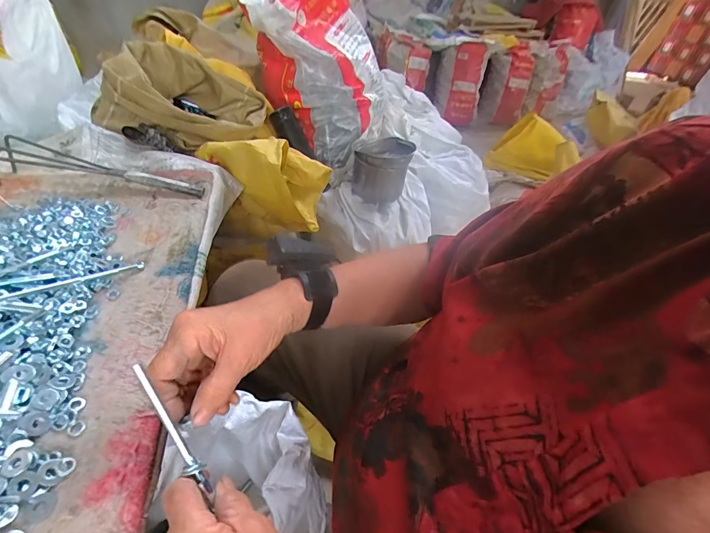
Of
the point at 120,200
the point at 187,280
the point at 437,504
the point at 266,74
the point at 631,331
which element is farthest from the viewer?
the point at 266,74

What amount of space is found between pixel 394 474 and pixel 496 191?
158.8 centimetres

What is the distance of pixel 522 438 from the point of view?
0.670 ft

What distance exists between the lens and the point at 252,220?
30.77 inches

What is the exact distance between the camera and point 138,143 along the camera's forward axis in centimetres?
67.7

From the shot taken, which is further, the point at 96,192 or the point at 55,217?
the point at 96,192

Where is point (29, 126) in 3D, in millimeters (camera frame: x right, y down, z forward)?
(-899, -386, 1015)

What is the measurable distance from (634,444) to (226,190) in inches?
25.43

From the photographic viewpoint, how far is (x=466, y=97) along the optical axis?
2425mm

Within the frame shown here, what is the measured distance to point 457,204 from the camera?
3.763 feet

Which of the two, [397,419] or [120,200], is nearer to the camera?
[397,419]

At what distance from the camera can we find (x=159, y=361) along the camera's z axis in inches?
10.79

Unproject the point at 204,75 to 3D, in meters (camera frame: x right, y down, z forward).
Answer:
(-0.314, -0.400, 0.768)

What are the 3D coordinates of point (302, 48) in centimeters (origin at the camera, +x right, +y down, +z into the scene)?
(-11.5, -48.0, 80.8)

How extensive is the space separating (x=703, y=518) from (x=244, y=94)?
0.904m

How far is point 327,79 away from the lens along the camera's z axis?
0.880 meters

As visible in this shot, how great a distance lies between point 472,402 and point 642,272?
0.116 m

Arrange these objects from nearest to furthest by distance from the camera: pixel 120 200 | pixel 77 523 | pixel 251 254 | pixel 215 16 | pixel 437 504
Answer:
pixel 437 504
pixel 77 523
pixel 120 200
pixel 251 254
pixel 215 16

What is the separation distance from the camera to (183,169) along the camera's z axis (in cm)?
61.0

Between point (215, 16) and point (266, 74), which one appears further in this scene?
point (215, 16)

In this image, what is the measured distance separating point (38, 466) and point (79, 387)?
70 mm

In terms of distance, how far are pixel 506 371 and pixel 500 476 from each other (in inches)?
2.28

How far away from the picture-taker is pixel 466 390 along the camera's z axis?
23.4cm
